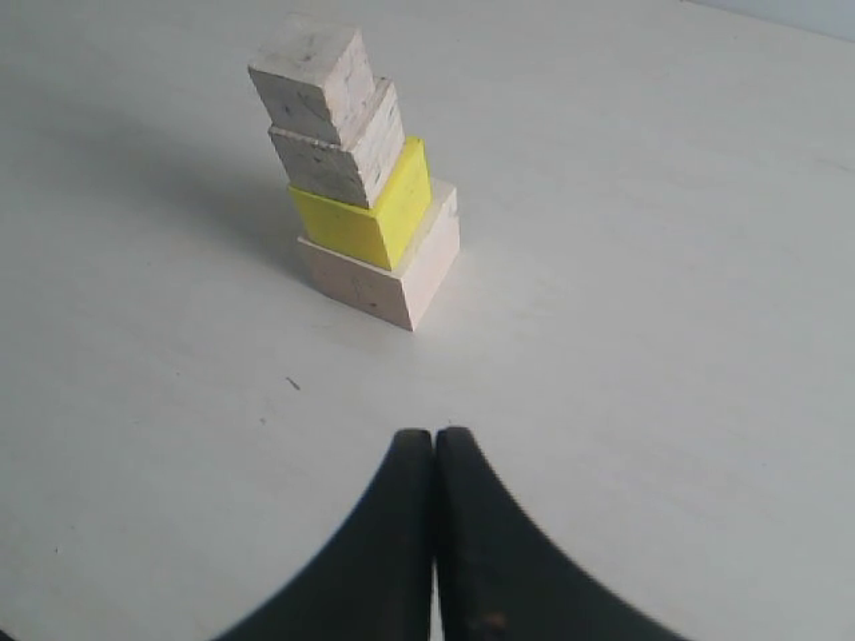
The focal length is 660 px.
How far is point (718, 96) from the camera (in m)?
0.550
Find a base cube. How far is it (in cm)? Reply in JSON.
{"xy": [396, 297], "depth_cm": 43.6}
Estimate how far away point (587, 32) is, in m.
0.601
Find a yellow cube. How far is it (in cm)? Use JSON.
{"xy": [376, 234], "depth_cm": 37.9}
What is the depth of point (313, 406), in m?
0.459
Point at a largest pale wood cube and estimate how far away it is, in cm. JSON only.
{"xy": [310, 72], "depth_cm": 29.5}
